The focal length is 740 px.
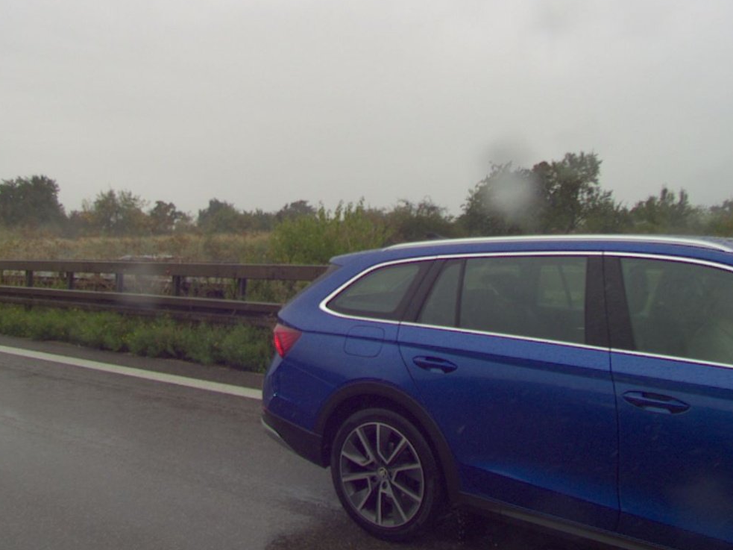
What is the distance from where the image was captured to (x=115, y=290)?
40.3 feet

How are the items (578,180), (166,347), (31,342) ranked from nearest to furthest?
(166,347)
(31,342)
(578,180)

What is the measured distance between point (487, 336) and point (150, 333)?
19.0 ft

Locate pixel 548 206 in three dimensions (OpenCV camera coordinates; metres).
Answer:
(17.49, -6.56, 74.70)

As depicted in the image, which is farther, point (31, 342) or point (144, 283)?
point (144, 283)

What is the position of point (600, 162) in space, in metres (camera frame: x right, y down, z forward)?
(21.14, -10.10, 70.54)

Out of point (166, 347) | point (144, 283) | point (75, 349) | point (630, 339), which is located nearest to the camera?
point (630, 339)

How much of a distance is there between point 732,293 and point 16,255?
14677 millimetres

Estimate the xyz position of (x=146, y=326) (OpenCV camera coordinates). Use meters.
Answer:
(-3.04, 0.70, 10.06)

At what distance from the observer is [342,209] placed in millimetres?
11085

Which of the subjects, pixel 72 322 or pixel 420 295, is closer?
pixel 420 295

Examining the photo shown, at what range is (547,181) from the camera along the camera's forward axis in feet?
243

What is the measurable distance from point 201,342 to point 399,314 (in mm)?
5341

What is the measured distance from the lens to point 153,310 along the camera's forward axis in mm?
10019

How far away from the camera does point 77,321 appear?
35.2ft

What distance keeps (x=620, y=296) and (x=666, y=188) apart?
214 ft

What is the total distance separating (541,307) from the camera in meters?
3.47

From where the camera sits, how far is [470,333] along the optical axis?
480 centimetres

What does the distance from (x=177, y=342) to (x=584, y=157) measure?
68076 mm

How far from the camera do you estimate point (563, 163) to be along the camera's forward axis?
236 ft

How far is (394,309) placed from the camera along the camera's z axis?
12.9 feet

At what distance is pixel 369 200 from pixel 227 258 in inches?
91.6
